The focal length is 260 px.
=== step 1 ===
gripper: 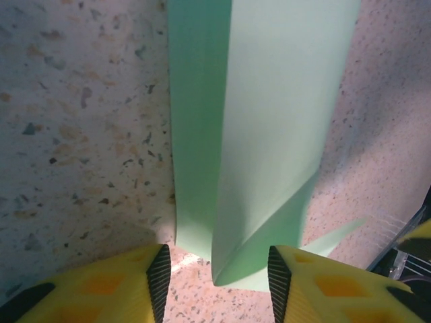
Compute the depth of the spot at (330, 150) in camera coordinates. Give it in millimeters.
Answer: 162 mm
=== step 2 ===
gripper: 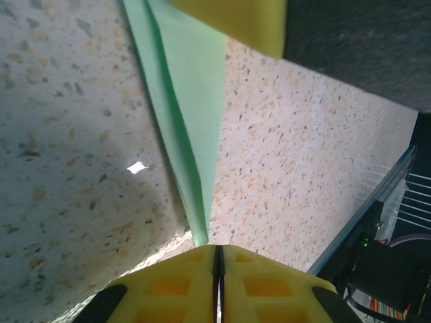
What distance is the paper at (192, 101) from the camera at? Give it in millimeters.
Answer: 90 mm
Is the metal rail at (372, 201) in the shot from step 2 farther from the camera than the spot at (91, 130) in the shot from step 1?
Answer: yep
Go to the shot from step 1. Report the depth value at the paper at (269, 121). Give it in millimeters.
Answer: 108 mm
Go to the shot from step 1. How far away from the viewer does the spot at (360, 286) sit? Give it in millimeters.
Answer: 62 mm
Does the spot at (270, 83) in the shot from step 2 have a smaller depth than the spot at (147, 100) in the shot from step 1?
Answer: nope
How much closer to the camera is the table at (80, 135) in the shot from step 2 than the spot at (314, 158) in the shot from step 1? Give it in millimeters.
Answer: 81 mm
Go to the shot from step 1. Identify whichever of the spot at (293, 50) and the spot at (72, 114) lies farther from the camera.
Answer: the spot at (293, 50)
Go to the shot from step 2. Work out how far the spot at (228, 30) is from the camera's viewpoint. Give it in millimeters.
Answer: 54 mm
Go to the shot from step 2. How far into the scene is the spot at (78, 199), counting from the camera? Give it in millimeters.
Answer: 73 mm
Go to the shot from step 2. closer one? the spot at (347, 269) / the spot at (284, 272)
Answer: the spot at (284, 272)
